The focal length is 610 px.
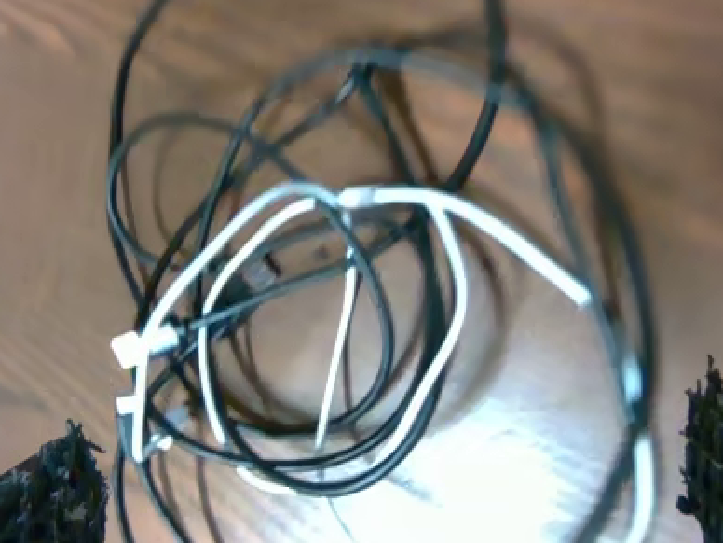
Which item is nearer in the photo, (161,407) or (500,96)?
(500,96)

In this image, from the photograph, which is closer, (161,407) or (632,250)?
(632,250)

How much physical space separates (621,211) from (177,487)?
223mm

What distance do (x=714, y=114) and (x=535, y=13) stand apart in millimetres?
72

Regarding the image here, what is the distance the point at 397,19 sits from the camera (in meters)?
0.242

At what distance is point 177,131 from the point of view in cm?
29.2

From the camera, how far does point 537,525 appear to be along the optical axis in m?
0.208

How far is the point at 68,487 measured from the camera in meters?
0.085

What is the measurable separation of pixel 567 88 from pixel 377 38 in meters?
0.081

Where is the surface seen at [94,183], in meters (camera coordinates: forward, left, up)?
(0.317, 0.140, 0.046)

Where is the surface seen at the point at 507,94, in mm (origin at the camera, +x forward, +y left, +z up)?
(219, -54, 65)

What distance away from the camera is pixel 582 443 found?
0.203 metres

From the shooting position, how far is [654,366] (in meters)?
0.194

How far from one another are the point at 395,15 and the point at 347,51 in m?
0.025

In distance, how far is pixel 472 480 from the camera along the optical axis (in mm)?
219

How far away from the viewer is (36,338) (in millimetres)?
330

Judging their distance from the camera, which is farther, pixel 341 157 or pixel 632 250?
pixel 341 157

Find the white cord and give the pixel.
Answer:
(397,200)
